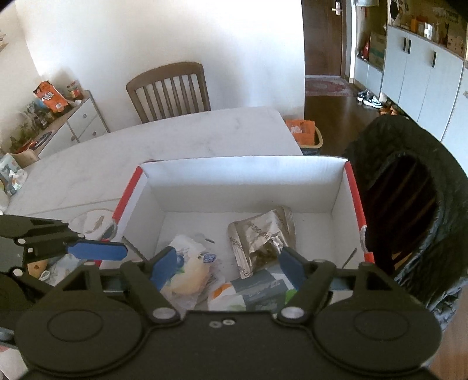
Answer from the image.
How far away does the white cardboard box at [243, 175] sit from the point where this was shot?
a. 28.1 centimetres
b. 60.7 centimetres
a
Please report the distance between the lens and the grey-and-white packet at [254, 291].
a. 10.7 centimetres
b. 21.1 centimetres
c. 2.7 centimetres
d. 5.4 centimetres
b
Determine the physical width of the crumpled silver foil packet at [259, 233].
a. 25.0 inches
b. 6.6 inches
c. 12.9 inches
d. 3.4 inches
d
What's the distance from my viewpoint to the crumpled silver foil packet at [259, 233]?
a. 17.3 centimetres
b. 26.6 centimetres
b
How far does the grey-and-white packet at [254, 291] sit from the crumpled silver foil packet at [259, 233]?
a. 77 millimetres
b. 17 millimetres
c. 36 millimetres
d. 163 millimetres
a
